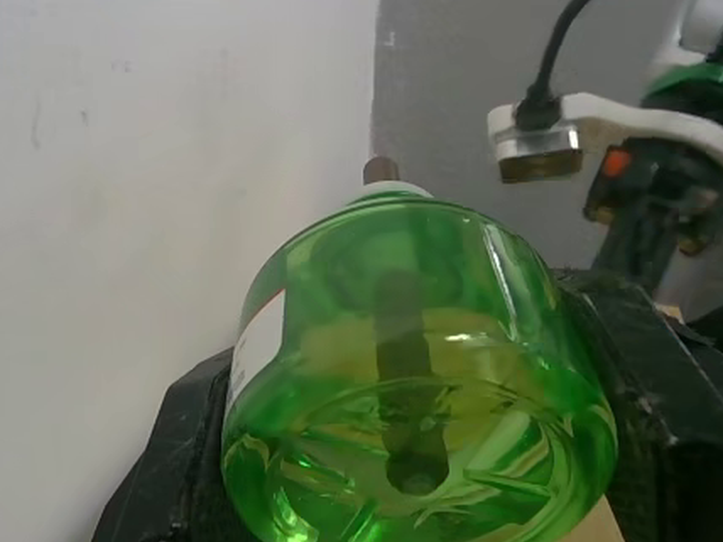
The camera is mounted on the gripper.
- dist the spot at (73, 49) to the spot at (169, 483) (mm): 300
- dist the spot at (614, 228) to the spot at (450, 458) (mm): 218
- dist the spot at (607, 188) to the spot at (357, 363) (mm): 226
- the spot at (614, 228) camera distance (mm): 268
